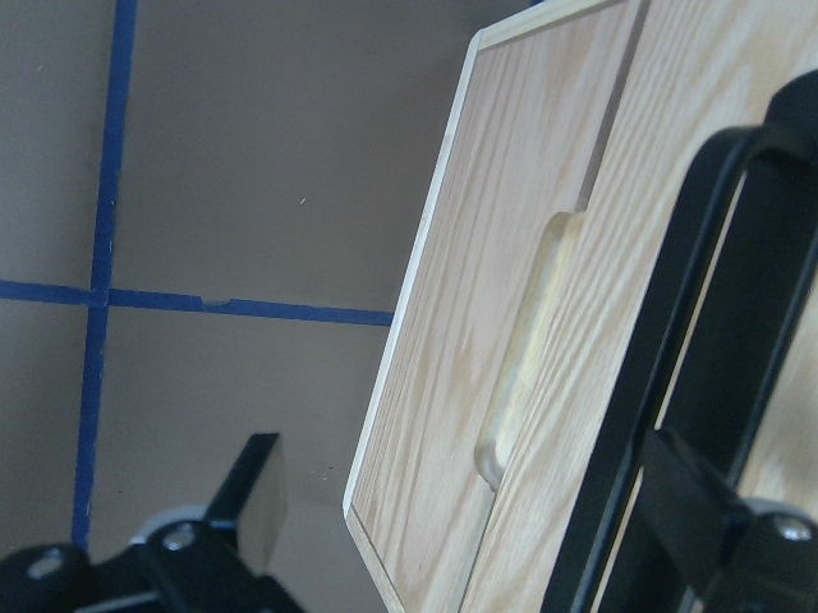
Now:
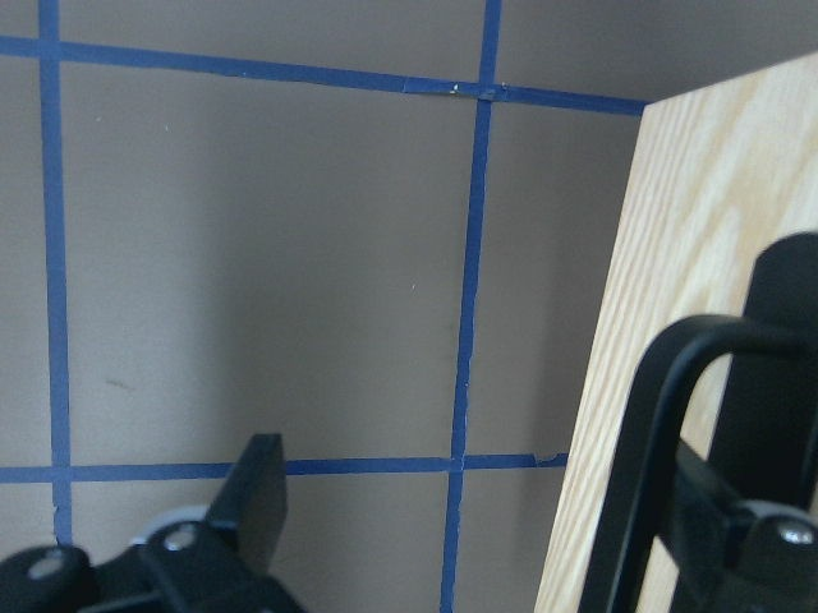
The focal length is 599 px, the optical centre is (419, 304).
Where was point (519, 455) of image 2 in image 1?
[182, 296]
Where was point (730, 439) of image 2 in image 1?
moved
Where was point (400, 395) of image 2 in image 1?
[21, 204]
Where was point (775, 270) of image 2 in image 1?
moved
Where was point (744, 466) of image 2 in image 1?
moved
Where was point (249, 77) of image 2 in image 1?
out of view
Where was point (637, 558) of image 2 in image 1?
moved
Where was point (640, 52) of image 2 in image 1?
out of view
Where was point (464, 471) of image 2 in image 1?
[110, 308]
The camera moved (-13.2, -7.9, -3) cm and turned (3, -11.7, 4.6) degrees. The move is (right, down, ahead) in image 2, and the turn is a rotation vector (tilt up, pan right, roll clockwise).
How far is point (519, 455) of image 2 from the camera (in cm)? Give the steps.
In image 1: (182, 296)
Lens distortion: small
Without the rotation = (182, 296) rotated by (-3, 11.7, -4.6) degrees = (316, 340)
Shift in x = 316 - 519 = -203 px
Pixels from centre = 316 - 419 = -103 px
Depth = (focal length · move right - pixels from centre · move ahead) / shift = (599 · (-13.2) - (-103) · (-3)) / (-203) = (-7906.8 - 309) / (-203) = -8215.8 / (-203) = 40.5 cm
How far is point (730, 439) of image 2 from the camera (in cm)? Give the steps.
In image 1: it moved, so can't triangulate
Depth by eye ≈ 14.7 cm
